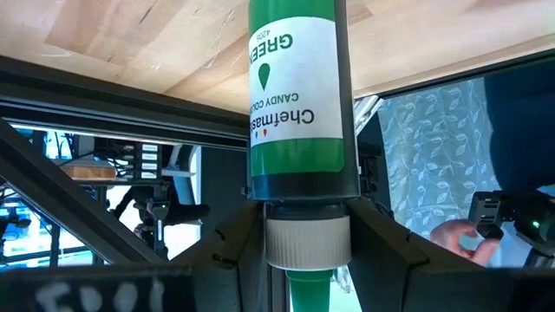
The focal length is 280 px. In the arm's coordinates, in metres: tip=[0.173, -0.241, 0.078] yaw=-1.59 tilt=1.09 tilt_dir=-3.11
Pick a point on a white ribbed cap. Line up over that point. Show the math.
White ribbed cap: at (308, 243)
Where the gripper would land: (284, 17)
Gap right in the picture ≈ -0.002 m
Gap up in the picture ≈ 0.026 m (as if seen from straight overhead; perspective puts the point's pixel below the landing spot)
Picture right, in the arm's axes = (cos(yaw), sin(yaw)) = (cos(-1.59), sin(-1.59)) = (-0.019, -1.000)
Picture up, in the arm's axes = (-sin(yaw), cos(yaw)) = (1.000, -0.019)
Move = gap right × picture right + gap up × picture up = -0.002 × (-0.019, -1.000) + 0.026 × (1.000, -0.019) = (0.026, 0.002) m
Target = tip + move = (0.173, -0.241) + (0.026, 0.002) = (0.199, -0.239) m
Distance to move = √(0.026² + 0.002²) = 0.026 m
Already lined up (within 0.02 m)? 0.026 ≥ 0.02, so no
